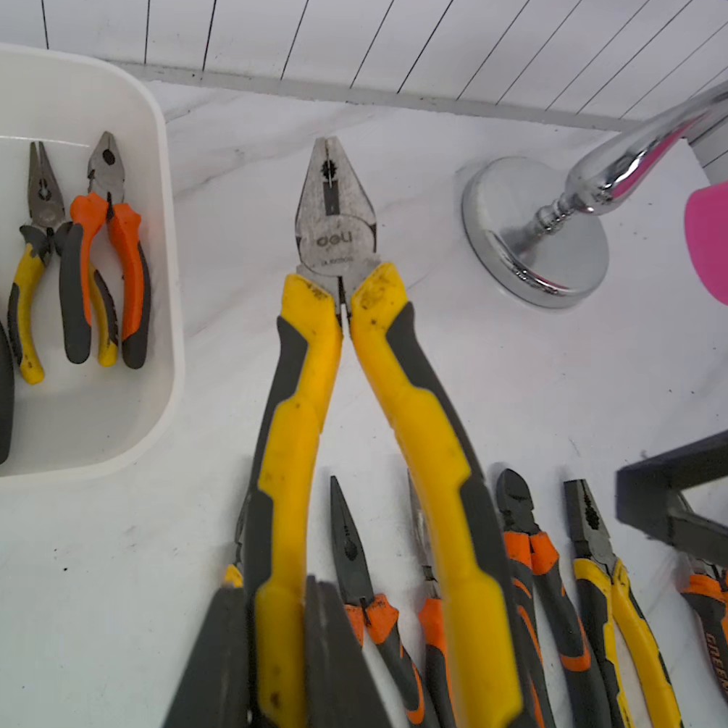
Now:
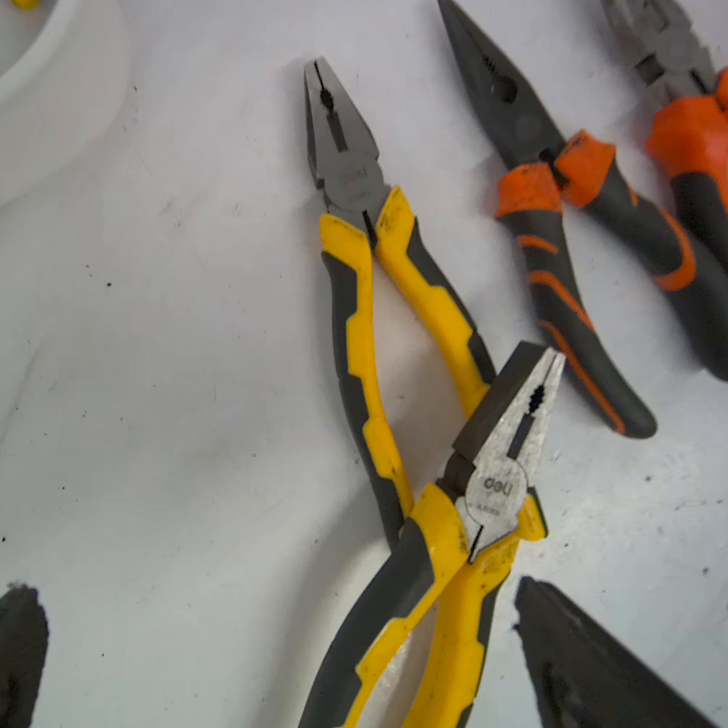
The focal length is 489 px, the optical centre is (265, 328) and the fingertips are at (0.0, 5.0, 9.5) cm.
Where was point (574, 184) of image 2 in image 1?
[373, 628]
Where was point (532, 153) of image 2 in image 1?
[355, 597]
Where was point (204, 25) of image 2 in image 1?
[203, 421]
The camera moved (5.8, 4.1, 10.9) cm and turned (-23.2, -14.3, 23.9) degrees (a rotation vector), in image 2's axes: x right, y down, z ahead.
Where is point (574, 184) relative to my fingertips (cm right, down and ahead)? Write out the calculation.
Same point in image 1: (373, 628)
Lens distortion: small, but non-square pixels can throw off triangulation
Depth by eye ≈ 17.0 cm
Right of the camera ≈ 10.7 cm
Down from the camera ≈ -4.7 cm
Offset = (right, down, depth) - fingertips = (10.7, -4.7, 17.0) - (0.0, 5.0, 9.5) = (10.7, -9.7, 7.5) cm
Between the fingers? no
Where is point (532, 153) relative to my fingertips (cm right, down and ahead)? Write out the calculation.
Same point in image 1: (355, 597)
Lens distortion: small, but non-square pixels can throw off triangulation
Depth by eye ≈ 17.3 cm
Right of the camera ≈ 9.4 cm
Down from the camera ≈ -5.8 cm
Offset = (right, down, depth) - fingertips = (9.4, -5.8, 17.3) - (0.0, 5.0, 9.5) = (9.4, -10.8, 7.8) cm
Between the fingers? no
